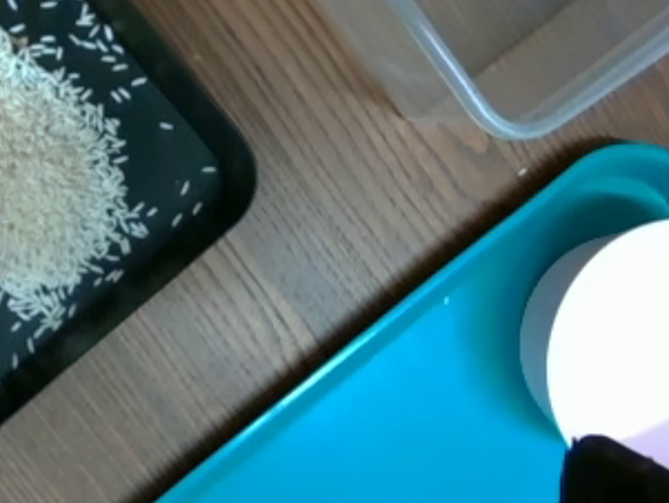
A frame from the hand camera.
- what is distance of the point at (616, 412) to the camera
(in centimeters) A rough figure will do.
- 36 centimeters
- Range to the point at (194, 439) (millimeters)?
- 330 millimeters
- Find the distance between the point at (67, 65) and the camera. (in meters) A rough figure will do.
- 0.29 meters
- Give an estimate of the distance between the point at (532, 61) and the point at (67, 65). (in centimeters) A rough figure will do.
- 20 centimeters
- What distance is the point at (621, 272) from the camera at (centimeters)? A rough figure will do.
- 34 centimeters
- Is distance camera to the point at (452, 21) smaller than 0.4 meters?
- yes
